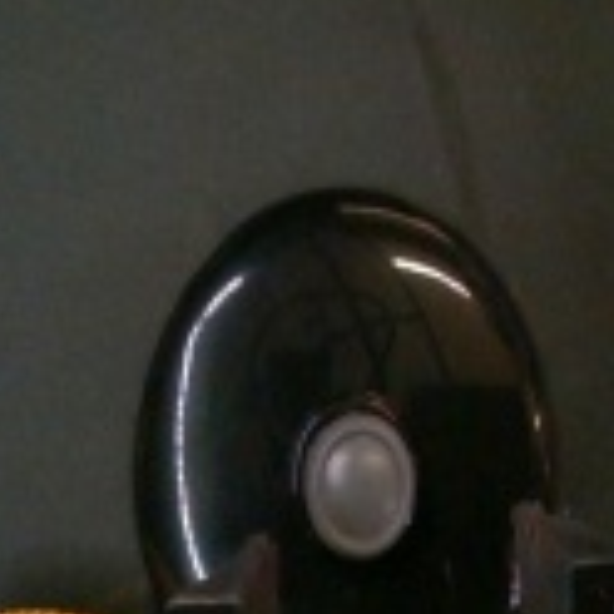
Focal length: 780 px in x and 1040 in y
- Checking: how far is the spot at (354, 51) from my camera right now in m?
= 0.230
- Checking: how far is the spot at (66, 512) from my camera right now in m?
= 0.216
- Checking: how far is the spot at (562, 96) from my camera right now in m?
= 0.232
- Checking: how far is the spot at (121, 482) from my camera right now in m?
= 0.218
